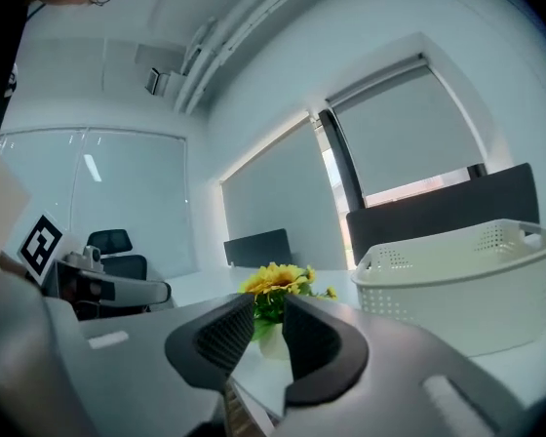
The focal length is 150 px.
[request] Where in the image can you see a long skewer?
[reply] Can't see any long skewer
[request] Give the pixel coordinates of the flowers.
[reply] (276, 280)
